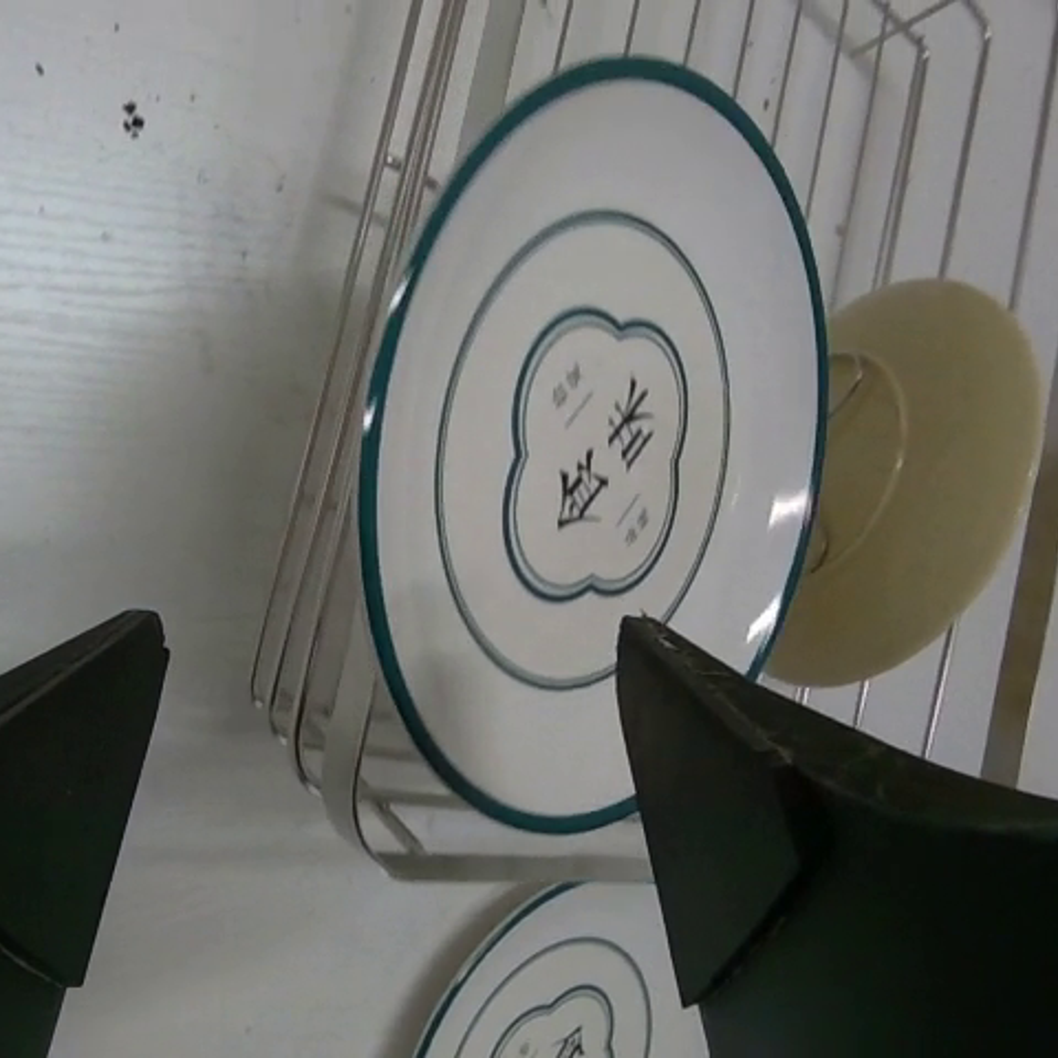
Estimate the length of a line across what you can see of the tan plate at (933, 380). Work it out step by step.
Physical size ≈ 13.1 cm
Edges: (882, 670), (954, 282)
Size in pixels = √((954 − 882)² + (670 − 282)²) = 395 px
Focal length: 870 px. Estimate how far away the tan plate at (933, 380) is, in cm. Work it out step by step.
Distance from the camera = focal length × physical size / size in pixels = 870 × 13.1 / 395 = 28.9 cm
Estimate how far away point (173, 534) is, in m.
0.27
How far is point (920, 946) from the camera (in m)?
0.06
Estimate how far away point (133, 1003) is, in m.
0.27
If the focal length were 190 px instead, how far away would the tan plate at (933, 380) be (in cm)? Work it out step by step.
Distance from the camera = focal length × physical size / size in pixels = 190 × 13.1 / 395 = 6.3 cm
